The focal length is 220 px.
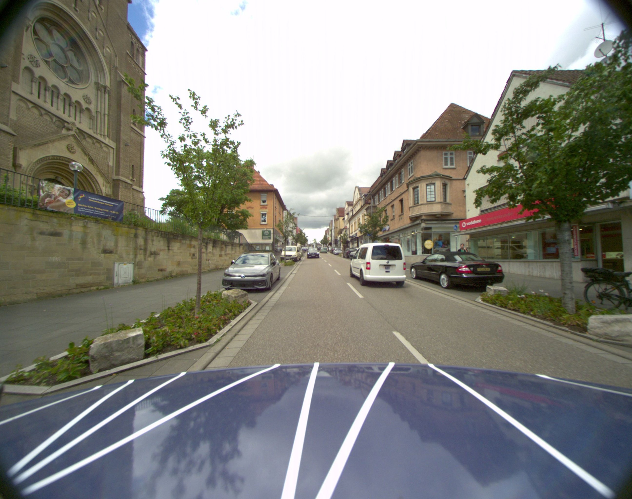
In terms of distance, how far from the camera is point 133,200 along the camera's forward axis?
18438 mm

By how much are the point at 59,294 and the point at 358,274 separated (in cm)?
1024

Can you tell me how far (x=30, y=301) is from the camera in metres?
6.23

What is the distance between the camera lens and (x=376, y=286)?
794 cm

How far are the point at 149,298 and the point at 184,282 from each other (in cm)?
346

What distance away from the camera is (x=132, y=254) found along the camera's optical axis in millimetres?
9226

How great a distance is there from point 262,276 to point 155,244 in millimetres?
6164

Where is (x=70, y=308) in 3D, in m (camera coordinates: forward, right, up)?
(6.15, -6.84, -1.57)

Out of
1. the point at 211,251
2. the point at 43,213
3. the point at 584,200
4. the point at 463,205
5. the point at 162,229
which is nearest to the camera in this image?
the point at 584,200

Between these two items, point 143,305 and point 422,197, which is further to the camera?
point 422,197

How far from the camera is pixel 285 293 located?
871 cm

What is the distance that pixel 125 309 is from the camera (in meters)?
6.17

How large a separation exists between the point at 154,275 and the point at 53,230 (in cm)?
402

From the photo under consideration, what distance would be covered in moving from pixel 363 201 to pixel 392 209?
15.1 metres

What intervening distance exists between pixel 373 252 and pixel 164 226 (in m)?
10.5

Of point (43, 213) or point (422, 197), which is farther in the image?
point (422, 197)

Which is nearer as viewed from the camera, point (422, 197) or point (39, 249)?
point (39, 249)

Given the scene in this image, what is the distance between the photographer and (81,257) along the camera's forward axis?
24.4 feet

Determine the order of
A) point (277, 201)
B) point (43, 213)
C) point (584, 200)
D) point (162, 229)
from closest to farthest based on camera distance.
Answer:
point (584, 200)
point (43, 213)
point (162, 229)
point (277, 201)

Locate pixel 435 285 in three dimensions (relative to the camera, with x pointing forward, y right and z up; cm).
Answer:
(985, 525, -150)

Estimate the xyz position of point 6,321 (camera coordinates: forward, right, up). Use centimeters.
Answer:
(505, -707, -157)

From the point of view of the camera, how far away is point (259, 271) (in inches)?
330

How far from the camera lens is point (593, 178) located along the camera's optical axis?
427cm
